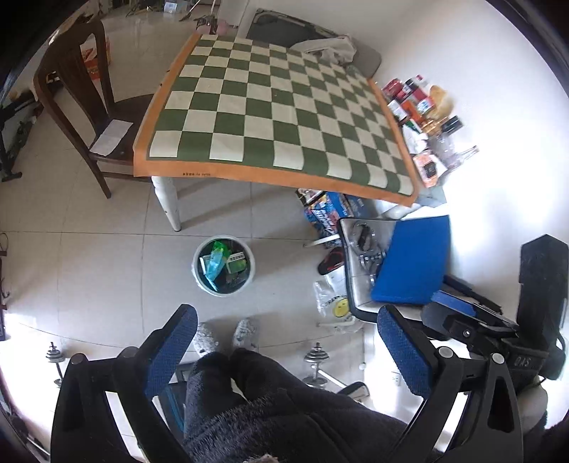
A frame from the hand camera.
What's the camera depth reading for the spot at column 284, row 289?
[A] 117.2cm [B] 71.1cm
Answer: [A]
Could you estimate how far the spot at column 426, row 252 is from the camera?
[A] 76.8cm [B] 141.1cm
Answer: [A]
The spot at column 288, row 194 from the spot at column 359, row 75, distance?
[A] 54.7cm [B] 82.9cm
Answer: [B]
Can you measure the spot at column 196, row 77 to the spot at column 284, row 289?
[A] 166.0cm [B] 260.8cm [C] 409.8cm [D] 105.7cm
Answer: [D]
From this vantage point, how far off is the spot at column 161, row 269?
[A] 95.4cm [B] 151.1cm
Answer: [A]
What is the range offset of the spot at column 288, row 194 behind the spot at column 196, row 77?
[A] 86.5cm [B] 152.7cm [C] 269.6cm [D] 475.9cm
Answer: [A]
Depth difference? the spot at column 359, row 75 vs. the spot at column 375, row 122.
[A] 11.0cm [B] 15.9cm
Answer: [A]
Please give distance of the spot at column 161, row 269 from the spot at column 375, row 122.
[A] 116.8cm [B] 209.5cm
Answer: [A]
